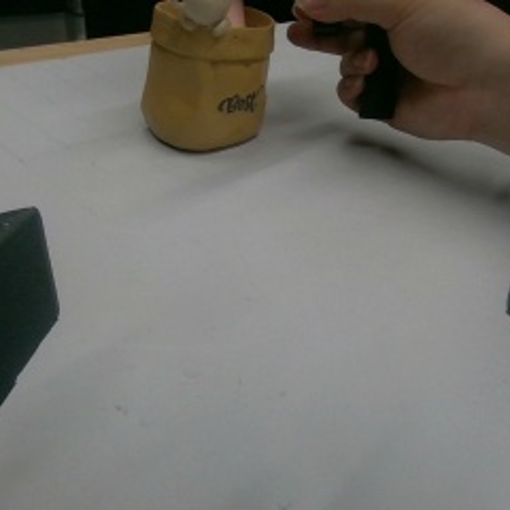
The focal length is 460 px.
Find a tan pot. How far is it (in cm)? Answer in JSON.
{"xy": [205, 90], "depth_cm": 27.7}
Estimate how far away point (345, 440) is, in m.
0.16
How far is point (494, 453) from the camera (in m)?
0.16
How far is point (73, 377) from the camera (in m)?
0.16
